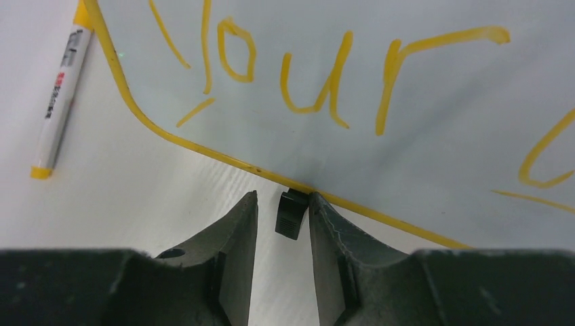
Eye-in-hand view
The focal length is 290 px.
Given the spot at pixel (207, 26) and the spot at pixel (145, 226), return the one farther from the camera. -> the spot at pixel (145, 226)
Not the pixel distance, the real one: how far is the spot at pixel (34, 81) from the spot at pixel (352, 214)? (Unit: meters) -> 0.224 m
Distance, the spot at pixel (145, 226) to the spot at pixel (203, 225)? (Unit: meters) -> 0.037 m
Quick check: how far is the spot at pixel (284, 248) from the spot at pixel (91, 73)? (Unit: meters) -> 0.169 m
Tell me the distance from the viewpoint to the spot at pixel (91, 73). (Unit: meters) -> 0.191 m
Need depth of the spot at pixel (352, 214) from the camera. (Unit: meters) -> 0.171 m
